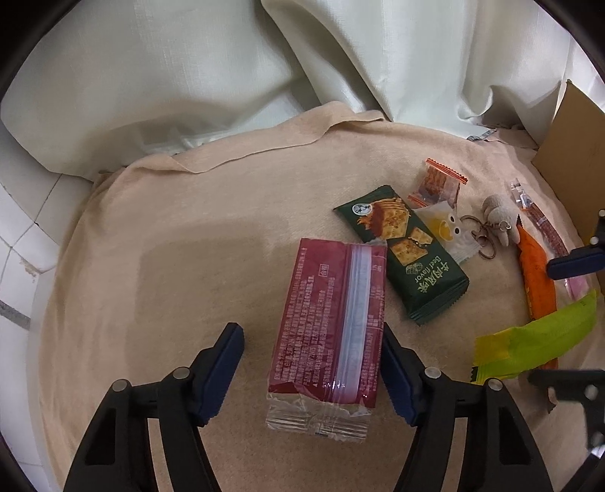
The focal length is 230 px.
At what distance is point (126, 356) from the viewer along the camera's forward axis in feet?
0.389

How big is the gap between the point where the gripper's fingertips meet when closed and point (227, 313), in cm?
4.7

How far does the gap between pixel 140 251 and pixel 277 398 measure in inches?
6.52

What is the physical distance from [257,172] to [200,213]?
0.199 ft

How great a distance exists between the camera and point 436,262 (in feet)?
0.408

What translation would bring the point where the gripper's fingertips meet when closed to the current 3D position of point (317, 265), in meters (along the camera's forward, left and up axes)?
(-0.031, -0.005, 0.034)

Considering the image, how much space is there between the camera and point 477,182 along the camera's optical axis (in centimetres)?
17.1

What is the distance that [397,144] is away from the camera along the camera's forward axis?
0.198m

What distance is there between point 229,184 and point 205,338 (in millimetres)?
129

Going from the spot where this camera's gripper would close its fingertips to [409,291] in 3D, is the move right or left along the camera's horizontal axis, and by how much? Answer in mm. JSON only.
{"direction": "right", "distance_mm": 57}

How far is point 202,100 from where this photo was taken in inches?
6.27

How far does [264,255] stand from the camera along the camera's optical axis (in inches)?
5.83

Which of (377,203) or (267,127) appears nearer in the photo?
(377,203)

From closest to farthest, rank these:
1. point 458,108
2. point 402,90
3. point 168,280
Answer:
point 168,280 → point 402,90 → point 458,108

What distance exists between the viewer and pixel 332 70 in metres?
0.159

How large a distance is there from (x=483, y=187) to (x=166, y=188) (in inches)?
12.33

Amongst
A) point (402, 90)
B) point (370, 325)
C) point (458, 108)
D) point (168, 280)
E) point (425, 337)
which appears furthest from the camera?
point (458, 108)

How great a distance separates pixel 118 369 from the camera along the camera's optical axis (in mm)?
113

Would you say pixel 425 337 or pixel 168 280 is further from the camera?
pixel 168 280

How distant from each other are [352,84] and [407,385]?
0.243 metres

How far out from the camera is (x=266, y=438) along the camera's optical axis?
96 mm

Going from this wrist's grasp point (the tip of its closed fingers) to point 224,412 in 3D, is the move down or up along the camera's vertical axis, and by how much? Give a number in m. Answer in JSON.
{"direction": "down", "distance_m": 0.045}

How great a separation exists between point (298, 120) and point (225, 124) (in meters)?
0.082

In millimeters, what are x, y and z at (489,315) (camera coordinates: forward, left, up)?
(114, -120, -33)

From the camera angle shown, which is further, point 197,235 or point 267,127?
point 267,127

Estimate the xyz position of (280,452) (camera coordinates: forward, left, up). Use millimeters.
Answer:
(91, 13, -97)

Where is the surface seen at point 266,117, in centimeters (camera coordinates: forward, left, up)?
(21.9, 4.5, 16.3)
